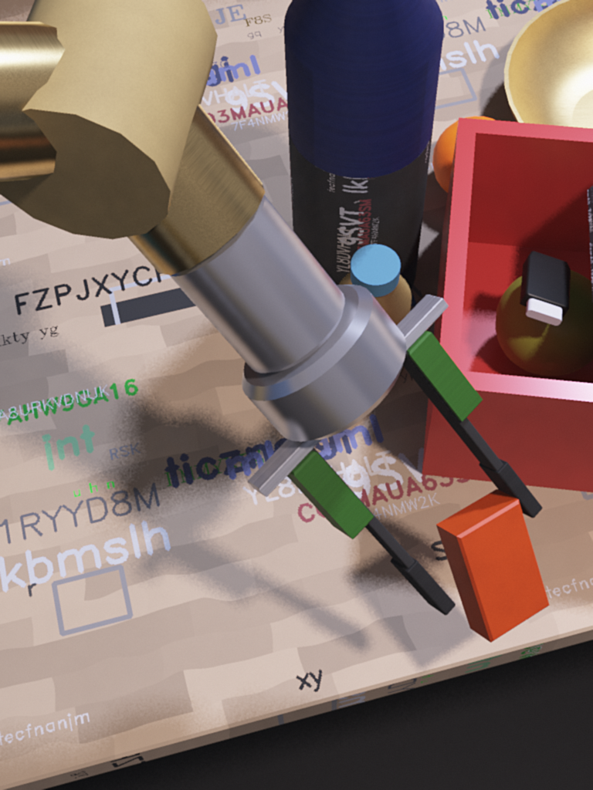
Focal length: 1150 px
Measure how much further back pixel (x=534, y=117) is relative to pixel (x=427, y=123). Give it in centimetres. Reply in plain English. Roughly 21.1 cm farther from the camera.
Measure how much further back the plug near (x=545, y=288) is relative to the block near (x=493, y=564). Give it in centimetres. Reply in plain English. Roughly 12.3 cm farther from the camera.
Measure how much further back pixel (x=539, y=129) is relative to pixel (x=310, y=65). Give it in centimetres. Reply in plain English. Roughly 12.2 cm farther from the camera.
